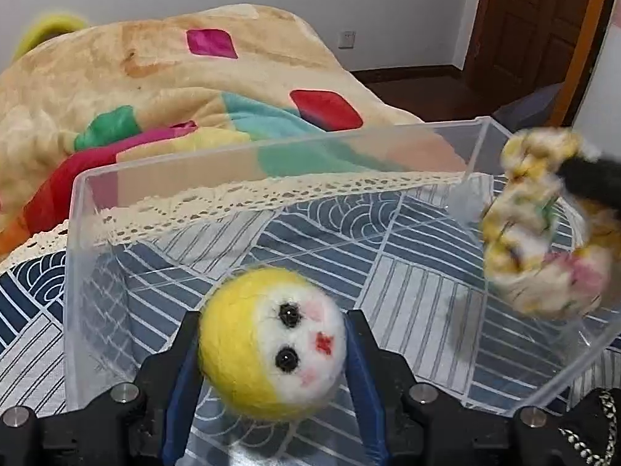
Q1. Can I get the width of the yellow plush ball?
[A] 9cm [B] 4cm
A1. B

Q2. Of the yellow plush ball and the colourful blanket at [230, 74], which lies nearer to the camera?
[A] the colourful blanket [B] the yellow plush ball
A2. B

